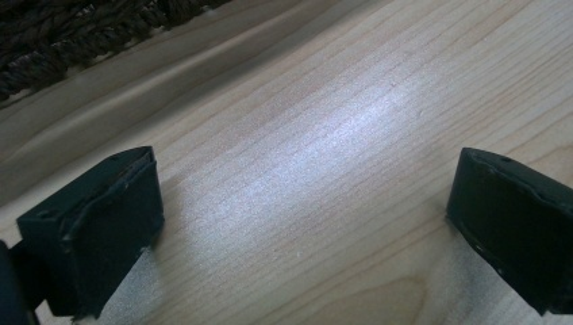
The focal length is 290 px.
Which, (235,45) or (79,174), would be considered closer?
(79,174)

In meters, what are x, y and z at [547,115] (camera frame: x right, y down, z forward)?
(0.102, -0.018, 0.114)

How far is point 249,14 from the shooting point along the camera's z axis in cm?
13.0

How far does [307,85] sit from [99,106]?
81mm

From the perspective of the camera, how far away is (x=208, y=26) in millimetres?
127

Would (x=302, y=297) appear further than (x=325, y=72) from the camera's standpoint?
No

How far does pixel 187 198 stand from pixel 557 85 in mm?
152

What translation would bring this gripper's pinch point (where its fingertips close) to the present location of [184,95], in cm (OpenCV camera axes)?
(-4.4, -2.1, 0.6)

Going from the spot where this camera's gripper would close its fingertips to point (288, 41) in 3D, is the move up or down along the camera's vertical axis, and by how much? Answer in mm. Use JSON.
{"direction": "up", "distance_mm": 47}

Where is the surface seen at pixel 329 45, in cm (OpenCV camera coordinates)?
(1.8, -5.0, 12.5)

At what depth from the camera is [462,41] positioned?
0.415 feet

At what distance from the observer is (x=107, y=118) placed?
0.110 metres

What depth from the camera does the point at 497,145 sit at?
10.9 cm

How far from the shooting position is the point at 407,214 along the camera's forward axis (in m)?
0.099

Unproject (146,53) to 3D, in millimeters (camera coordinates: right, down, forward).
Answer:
(-58, -45, 121)

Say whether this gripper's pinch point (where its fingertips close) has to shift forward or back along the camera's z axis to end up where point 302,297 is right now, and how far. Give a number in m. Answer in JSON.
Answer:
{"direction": "back", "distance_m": 0.019}

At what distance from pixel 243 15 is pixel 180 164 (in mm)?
73

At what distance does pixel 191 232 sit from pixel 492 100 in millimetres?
124

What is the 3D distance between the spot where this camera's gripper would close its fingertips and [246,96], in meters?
0.030

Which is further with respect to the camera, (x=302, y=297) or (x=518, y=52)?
(x=518, y=52)

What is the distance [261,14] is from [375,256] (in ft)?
0.361

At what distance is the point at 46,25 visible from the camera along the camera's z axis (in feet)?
0.334

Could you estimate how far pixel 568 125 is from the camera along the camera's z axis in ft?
0.368

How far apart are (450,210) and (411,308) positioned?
0.032 m

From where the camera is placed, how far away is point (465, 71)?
12.1 cm
